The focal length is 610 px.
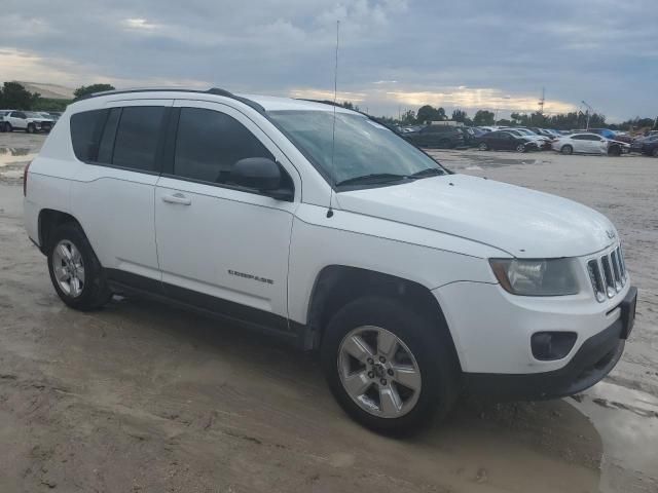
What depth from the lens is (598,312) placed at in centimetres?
320

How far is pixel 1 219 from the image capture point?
9.77m

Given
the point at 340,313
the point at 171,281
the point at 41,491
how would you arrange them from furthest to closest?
the point at 171,281
the point at 340,313
the point at 41,491

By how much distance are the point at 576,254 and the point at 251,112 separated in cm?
222

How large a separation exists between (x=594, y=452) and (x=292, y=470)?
1724mm

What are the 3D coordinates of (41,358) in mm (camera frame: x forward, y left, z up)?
(4477, 2095, -821)

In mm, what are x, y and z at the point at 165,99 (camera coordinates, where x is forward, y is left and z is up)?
(4645, 1240, 1116)

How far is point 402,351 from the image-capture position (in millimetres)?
3383

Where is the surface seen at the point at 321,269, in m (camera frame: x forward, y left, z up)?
(3.57, 0.04, -0.13)

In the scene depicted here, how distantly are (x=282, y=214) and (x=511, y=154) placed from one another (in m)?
34.3

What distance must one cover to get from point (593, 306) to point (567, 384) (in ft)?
1.41

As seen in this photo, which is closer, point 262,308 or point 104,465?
point 104,465

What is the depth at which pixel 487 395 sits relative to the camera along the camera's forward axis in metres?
3.23

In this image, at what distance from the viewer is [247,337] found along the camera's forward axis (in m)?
5.03

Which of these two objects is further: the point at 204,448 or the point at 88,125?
the point at 88,125

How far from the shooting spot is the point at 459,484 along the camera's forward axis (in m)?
3.16

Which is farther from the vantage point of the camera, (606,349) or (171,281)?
(171,281)

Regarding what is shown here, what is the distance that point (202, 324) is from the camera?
529 centimetres

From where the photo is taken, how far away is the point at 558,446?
3.54 meters

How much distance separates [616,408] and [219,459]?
257 cm

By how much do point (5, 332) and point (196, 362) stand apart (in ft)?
5.66

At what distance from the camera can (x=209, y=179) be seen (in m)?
4.22

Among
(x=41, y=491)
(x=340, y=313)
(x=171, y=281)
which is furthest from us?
(x=171, y=281)
